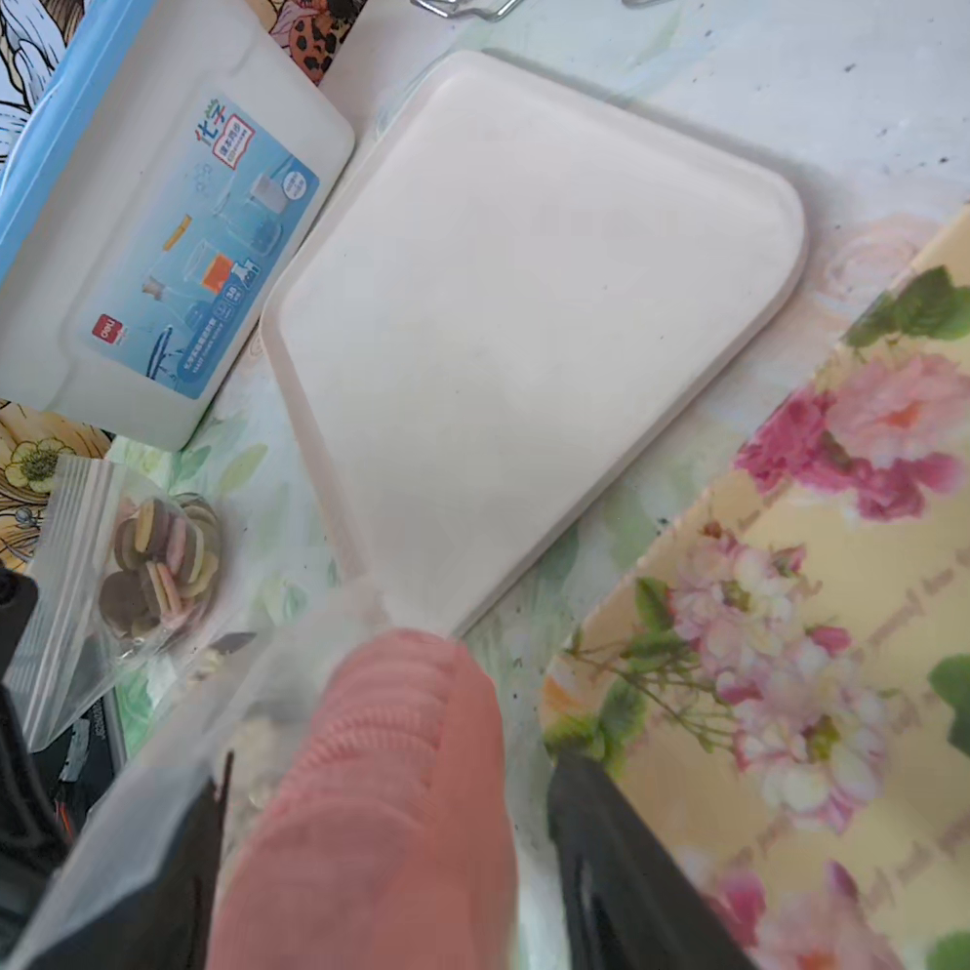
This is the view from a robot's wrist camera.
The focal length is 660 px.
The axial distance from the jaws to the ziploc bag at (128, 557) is 23.4 cm.
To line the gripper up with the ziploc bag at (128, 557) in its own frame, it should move 14.9 cm left and 14.7 cm down.
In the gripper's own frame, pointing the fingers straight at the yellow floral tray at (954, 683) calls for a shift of 12.7 cm right and 2.9 cm down.
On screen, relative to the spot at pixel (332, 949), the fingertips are higher.
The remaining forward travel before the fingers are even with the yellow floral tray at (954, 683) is 4.5 cm.
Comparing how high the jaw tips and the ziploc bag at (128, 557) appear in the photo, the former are lower.
